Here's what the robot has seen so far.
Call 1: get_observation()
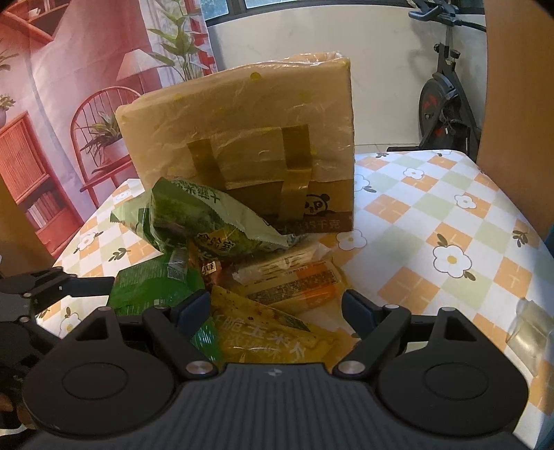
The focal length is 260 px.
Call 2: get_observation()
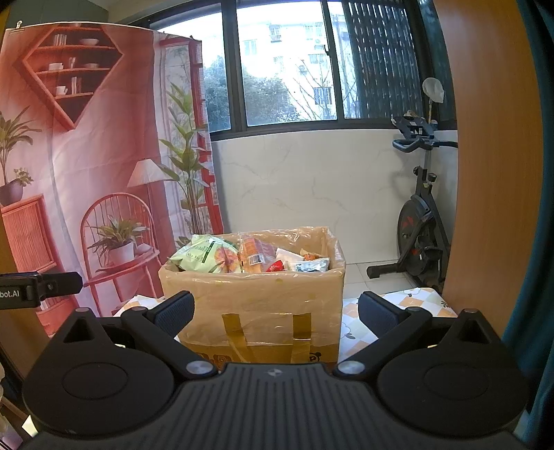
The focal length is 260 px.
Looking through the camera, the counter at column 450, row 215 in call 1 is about 324 millimetres away.
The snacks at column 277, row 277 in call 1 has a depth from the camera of 272 millimetres.
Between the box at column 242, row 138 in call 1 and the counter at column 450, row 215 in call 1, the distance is 315 millimetres.
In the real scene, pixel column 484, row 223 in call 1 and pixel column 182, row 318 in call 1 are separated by 407 millimetres, point to point.
